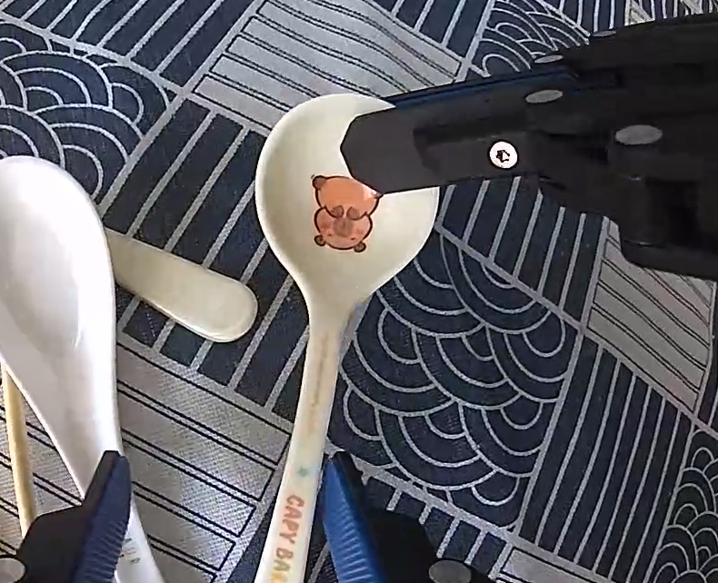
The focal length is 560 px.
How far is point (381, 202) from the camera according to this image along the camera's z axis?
0.13 metres

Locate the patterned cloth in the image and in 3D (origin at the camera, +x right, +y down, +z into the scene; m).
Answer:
(497, 373), at (0.043, 0.024, 0.166)

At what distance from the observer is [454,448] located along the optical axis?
0.508 feet

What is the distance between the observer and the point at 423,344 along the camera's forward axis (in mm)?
159

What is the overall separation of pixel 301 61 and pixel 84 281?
0.10 m

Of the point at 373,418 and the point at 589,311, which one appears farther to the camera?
the point at 589,311

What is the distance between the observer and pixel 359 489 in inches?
4.18

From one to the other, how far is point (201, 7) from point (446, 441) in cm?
15.6

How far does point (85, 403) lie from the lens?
11.7 centimetres

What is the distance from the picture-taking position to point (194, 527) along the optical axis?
124 millimetres

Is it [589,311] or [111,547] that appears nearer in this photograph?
[111,547]

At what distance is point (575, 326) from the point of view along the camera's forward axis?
182mm

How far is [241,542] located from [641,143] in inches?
4.78

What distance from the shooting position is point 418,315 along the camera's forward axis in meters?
0.16

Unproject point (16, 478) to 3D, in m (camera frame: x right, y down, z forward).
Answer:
(-0.079, 0.045, 0.109)

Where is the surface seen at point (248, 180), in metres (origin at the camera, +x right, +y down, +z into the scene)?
(-0.030, -0.031, 0.153)

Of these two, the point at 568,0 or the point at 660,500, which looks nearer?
the point at 660,500
